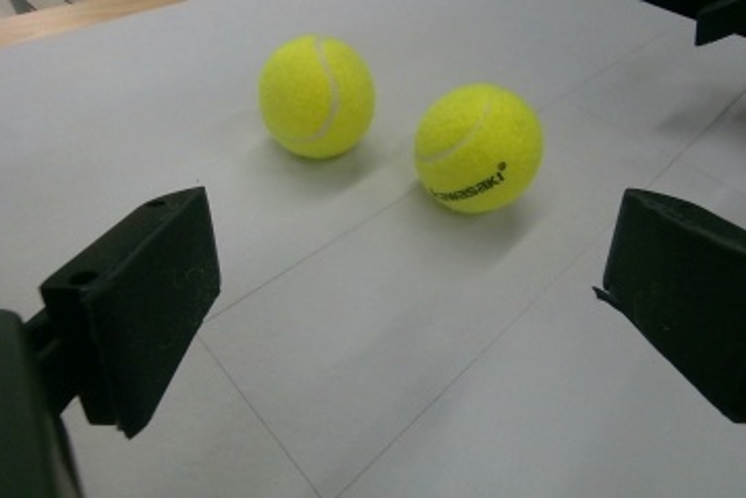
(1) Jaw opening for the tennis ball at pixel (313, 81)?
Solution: 61 millimeters
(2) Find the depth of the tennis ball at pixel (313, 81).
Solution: 227 millimeters
